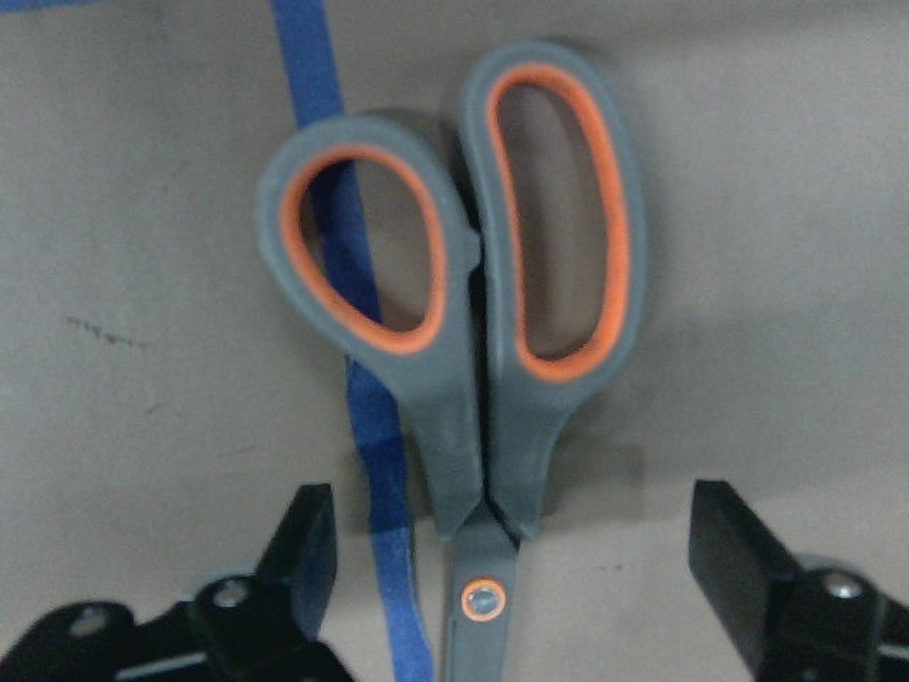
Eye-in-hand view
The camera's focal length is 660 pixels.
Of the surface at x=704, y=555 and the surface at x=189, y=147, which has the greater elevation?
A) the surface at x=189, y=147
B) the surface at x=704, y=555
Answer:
B
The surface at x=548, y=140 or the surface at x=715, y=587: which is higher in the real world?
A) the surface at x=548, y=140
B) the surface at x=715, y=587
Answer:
B
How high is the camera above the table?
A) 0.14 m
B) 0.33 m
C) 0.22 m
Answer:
A
